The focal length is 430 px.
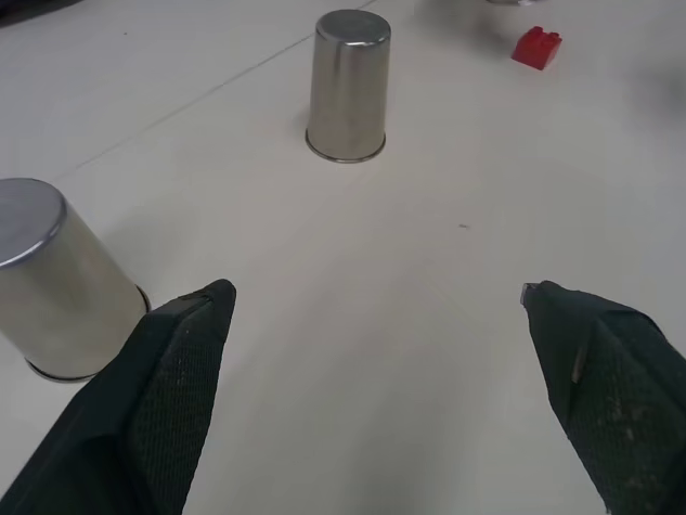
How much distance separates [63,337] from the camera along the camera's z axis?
17.8 centimetres

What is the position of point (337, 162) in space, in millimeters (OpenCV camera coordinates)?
(-4, -67, 300)

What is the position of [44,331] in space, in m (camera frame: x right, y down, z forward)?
(-0.121, 0.030, 0.172)

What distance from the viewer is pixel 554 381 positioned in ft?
0.280

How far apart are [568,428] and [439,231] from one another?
0.629 feet

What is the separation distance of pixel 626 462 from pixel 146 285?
225 millimetres

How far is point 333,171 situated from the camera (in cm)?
29.4

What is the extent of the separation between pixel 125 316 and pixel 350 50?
0.192m

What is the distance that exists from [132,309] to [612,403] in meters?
0.201

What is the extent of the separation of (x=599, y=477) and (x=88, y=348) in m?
0.197

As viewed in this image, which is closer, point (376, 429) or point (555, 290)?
point (555, 290)

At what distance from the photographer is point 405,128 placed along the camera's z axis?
1.072ft

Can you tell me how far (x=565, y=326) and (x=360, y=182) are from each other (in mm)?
220

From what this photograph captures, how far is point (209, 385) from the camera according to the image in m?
0.083

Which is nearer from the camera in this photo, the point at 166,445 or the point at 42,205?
the point at 166,445

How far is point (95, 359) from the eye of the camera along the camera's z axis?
0.644ft

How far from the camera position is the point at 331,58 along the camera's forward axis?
0.259m

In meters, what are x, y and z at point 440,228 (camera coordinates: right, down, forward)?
(0.061, -0.018, 0.267)

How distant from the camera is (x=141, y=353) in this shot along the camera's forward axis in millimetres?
66

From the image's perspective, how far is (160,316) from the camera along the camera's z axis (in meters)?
0.076

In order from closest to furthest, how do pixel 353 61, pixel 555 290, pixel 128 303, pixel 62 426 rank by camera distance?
pixel 62 426, pixel 555 290, pixel 128 303, pixel 353 61

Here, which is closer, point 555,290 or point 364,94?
point 555,290

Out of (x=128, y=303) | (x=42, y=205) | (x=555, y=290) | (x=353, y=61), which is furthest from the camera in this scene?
(x=353, y=61)
